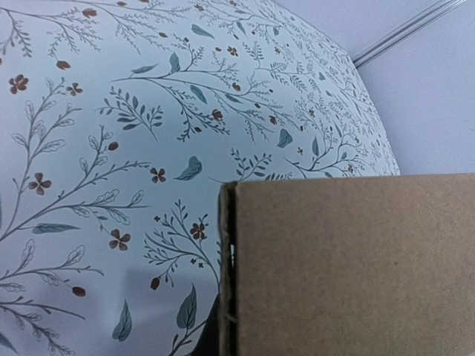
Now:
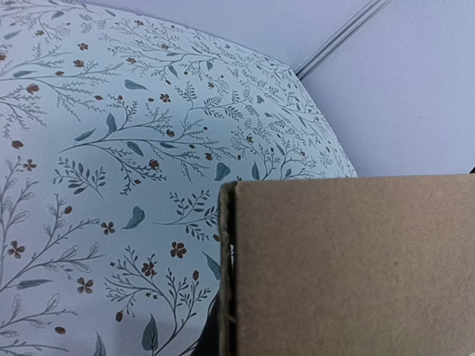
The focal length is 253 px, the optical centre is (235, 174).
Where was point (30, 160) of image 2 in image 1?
[75, 84]
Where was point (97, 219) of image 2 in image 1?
[146, 163]
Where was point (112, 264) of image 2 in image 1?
[157, 218]
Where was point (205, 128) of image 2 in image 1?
[270, 91]
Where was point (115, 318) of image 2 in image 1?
[150, 285]
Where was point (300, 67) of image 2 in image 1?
[357, 56]
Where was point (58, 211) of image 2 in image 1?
[101, 145]
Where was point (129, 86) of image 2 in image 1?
[196, 31]
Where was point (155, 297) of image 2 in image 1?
[201, 265]
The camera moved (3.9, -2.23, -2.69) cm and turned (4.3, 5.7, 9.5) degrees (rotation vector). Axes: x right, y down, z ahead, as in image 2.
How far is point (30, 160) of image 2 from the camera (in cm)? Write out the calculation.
Same point in image 1: (75, 84)
Lens distortion: too large to triangulate
Depth by eye ≈ 17.4 cm
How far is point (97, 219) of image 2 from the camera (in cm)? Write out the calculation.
Same point in image 1: (146, 163)
Lens distortion: too large to triangulate
Depth by eye ≈ 19.4 cm
